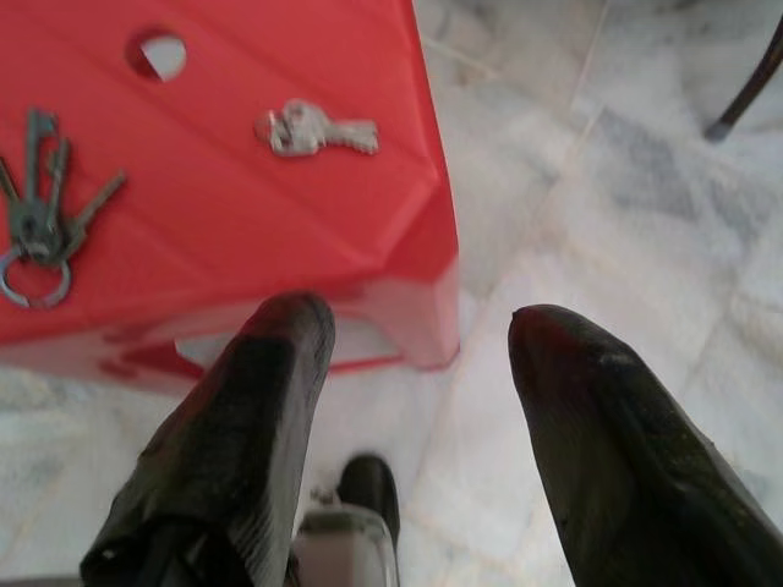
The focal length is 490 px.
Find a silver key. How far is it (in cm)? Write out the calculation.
Position in the image: (317, 129)
Edges: (270, 128), (376, 128)
Size in the image = 376 − 270 = 106 px
Real size ≈ 4.9 cm
Depth = focal length × real size ÷ size in the image = 490 × 4.9 ÷ 106 = 22.7 cm
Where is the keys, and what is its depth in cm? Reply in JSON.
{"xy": [42, 221], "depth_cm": 22.8}
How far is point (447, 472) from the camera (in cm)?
61.3
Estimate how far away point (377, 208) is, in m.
0.224
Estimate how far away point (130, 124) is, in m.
0.242
